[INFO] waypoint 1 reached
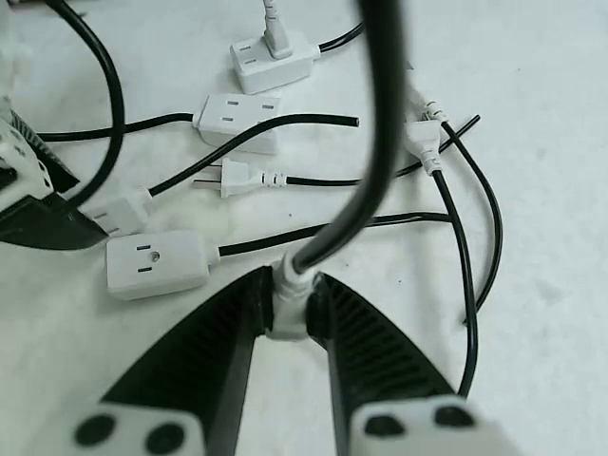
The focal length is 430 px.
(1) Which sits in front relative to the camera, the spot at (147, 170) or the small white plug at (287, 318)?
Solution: the small white plug at (287, 318)
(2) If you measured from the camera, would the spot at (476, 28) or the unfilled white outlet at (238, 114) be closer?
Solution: the unfilled white outlet at (238, 114)
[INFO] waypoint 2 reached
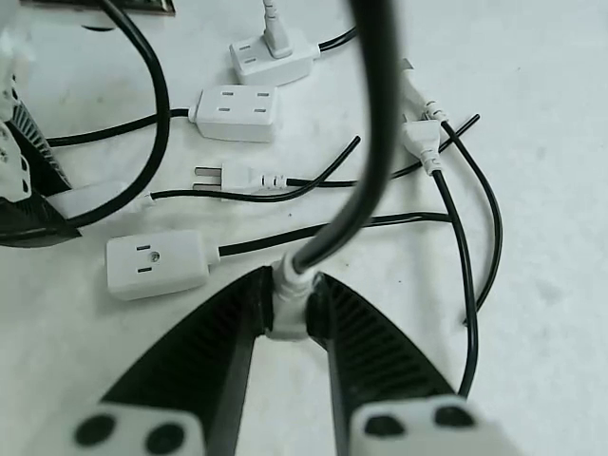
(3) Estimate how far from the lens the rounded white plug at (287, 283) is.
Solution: 0.13 m
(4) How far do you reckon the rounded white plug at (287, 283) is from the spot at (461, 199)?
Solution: 0.15 m
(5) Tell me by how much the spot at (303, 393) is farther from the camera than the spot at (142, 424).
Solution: 0.13 m
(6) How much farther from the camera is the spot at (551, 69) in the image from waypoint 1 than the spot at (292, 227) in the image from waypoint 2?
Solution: 0.04 m
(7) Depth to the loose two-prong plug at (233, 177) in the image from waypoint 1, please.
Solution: 0.24 m
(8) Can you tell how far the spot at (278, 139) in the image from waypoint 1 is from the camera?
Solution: 0.25 m
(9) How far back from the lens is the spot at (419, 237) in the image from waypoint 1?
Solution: 0.24 m
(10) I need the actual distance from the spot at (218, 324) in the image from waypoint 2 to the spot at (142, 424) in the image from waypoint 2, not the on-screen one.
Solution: 0.04 m
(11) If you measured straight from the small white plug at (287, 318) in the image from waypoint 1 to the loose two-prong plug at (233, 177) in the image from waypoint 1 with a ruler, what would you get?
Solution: 0.13 m
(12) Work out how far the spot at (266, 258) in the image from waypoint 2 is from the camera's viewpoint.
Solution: 0.24 m
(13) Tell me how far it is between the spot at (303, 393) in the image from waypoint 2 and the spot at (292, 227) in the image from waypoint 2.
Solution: 0.09 m
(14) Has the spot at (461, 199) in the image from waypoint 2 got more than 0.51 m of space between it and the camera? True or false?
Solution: false
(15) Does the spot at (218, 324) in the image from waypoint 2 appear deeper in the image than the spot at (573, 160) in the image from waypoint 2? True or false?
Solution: false
